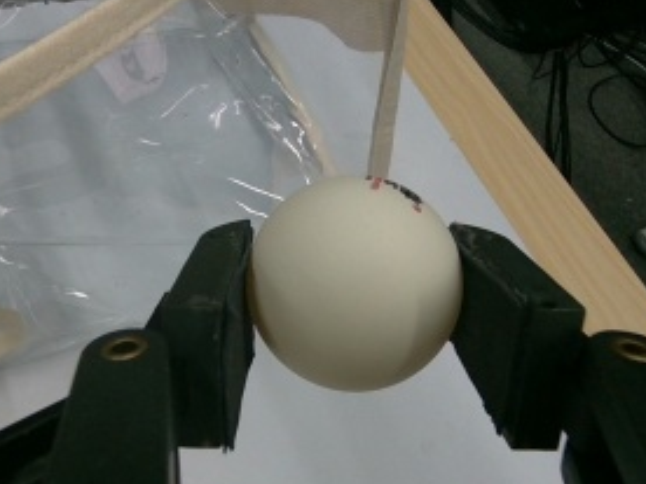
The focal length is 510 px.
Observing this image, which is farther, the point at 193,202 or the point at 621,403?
the point at 193,202

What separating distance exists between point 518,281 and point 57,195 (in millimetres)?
290

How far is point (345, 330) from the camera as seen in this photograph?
0.079 meters

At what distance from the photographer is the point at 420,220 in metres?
0.085

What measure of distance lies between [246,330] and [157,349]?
2.0 centimetres

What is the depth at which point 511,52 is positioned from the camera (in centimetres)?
145.8

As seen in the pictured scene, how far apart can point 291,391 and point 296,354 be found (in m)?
0.205

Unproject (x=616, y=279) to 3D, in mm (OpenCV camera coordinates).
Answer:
(225, 29, 395)

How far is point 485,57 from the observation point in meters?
1.425

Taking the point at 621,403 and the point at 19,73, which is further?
the point at 19,73

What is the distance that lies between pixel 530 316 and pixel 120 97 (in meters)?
0.332

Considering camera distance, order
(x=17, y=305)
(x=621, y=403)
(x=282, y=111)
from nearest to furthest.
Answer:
1. (x=621, y=403)
2. (x=17, y=305)
3. (x=282, y=111)

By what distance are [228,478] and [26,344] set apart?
12.3 cm

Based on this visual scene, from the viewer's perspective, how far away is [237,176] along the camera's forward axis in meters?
0.332

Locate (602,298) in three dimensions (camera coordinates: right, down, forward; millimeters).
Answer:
(208, 42, 384)

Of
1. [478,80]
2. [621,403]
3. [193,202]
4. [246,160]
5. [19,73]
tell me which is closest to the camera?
[621,403]

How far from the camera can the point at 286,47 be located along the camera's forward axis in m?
0.396

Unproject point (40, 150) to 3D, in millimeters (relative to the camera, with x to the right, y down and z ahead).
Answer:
(-174, -56, 306)

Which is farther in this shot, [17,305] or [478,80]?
[478,80]

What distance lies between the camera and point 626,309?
0.384m

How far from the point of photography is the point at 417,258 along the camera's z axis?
0.266 feet

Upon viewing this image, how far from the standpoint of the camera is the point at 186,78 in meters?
0.358

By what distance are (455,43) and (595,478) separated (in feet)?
1.563
